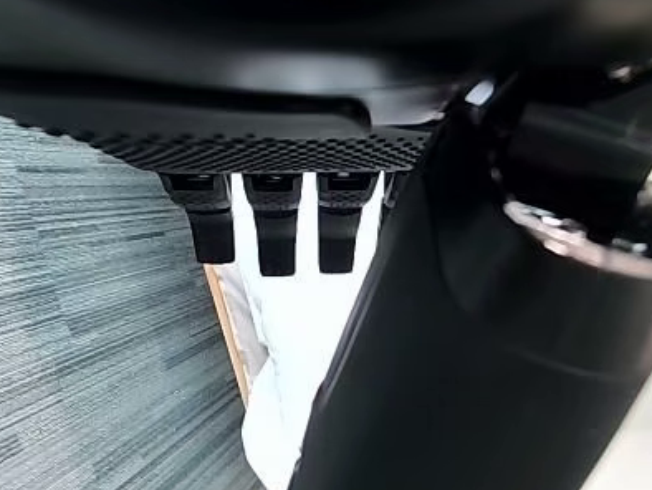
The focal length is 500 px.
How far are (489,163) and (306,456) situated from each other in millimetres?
54

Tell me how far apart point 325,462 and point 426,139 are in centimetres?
5.1

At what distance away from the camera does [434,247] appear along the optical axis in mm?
62

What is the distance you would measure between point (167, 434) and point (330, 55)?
41.10 inches

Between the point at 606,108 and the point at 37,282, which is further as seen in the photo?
the point at 37,282

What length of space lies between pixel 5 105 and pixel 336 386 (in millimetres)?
59

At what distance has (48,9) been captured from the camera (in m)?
0.050

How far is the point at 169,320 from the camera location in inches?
41.00

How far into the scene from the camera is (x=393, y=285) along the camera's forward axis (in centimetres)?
6.7

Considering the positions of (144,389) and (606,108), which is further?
(144,389)

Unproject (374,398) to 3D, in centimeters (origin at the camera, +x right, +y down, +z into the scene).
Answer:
(0.7, 2.1, 6.9)

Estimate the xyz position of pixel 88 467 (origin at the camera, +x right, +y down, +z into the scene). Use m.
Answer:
(-0.390, 0.365, 0.795)

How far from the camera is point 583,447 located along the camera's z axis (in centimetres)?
6.4

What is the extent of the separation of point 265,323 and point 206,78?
2.068 ft

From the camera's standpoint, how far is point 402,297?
65mm

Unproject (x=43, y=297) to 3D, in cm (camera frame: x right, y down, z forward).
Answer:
(-45.4, 8.4, 78.4)

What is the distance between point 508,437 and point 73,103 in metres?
0.070

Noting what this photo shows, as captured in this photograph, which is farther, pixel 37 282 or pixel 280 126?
pixel 37 282

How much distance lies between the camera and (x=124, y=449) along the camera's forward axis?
2.847 ft

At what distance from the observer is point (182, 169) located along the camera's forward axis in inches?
3.81

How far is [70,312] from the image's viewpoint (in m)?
0.822
